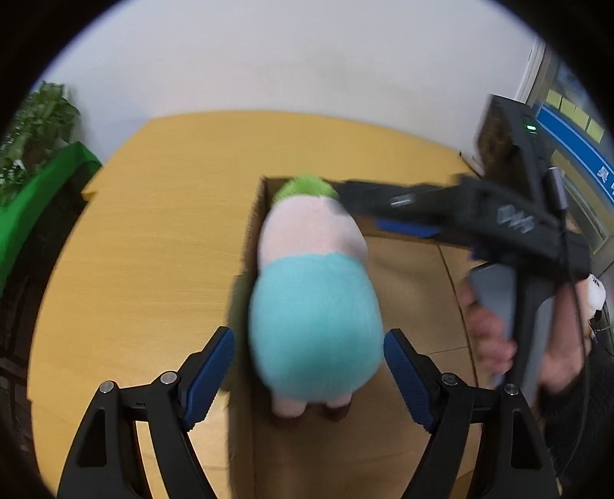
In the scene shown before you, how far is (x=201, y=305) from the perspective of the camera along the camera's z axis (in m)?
0.207

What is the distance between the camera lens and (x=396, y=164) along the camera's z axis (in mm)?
451

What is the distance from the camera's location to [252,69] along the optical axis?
1.682 feet

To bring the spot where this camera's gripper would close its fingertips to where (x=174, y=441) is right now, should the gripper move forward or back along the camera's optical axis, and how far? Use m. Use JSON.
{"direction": "back", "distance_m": 0.088}

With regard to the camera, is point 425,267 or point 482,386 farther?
point 425,267

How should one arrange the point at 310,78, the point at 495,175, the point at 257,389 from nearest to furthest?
the point at 495,175
the point at 257,389
the point at 310,78

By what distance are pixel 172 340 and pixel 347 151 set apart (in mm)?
444

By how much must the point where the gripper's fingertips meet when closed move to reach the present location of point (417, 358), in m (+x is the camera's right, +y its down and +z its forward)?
(0.044, 0.003, -0.047)

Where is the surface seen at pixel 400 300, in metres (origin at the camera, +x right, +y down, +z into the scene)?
(0.099, 0.039, 0.240)

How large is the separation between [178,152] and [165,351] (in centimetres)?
36.2

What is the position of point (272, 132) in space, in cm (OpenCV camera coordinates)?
(-7.9, -28.6, 44.8)

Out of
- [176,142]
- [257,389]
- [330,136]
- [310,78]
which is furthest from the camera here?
[310,78]

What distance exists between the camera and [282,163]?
1.209ft

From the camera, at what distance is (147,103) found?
1.671 feet

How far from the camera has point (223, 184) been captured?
1.032ft

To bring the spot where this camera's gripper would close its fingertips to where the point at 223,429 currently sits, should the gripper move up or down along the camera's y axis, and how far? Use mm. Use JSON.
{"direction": "down", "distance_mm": 97}

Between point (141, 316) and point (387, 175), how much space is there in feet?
1.452

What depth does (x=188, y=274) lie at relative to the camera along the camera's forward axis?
223mm

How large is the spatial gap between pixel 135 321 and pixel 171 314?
4.3 centimetres

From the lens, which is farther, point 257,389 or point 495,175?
point 257,389

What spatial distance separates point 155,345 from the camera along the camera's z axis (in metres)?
0.173

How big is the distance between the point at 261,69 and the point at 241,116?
21.2 centimetres

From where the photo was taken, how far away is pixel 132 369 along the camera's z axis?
15.4cm

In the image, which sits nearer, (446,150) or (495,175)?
(495,175)

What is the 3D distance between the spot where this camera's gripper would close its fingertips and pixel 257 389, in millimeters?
94

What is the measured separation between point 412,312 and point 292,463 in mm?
189

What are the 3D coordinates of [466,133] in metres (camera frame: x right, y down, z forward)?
(0.656, -0.547, 0.704)
